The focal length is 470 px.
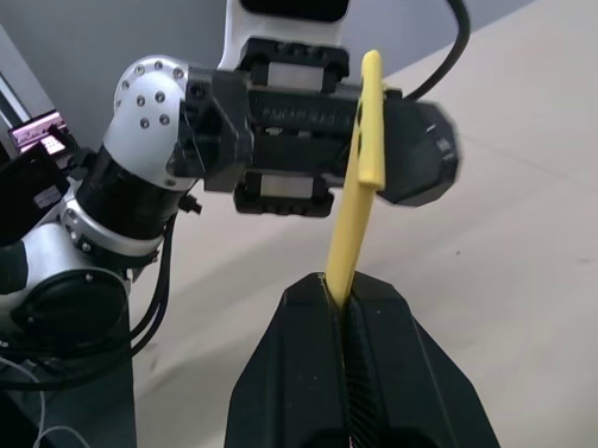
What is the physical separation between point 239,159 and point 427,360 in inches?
3.55

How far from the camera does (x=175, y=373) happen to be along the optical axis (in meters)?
0.368

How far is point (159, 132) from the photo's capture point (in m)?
0.249

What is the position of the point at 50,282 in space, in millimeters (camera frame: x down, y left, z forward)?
(35, 147, 273)

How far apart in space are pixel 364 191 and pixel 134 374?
14.31 inches

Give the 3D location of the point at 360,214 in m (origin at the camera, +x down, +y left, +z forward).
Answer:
(-0.001, -0.010, 0.077)

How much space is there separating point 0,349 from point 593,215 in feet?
1.393

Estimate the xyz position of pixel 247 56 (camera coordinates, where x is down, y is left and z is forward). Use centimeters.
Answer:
(-6.1, 1.9, 17.3)

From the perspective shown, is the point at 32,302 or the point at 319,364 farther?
the point at 32,302

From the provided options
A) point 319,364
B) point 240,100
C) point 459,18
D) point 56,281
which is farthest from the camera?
point 56,281

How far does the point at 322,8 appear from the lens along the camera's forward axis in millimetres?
176

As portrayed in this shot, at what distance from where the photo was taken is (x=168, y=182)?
27.0cm

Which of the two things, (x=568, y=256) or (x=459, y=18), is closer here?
(x=459, y=18)

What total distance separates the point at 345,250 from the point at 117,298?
256mm

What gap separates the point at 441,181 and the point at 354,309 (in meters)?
0.081

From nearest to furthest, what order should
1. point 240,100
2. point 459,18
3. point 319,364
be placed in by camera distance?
1. point 319,364
2. point 240,100
3. point 459,18

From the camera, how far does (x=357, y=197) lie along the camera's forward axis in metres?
0.075

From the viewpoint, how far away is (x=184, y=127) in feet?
0.505

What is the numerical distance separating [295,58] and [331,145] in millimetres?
35

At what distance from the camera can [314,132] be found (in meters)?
0.175

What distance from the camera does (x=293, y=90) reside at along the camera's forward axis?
175 mm

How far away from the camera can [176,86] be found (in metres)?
0.246

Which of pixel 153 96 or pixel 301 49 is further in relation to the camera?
pixel 153 96
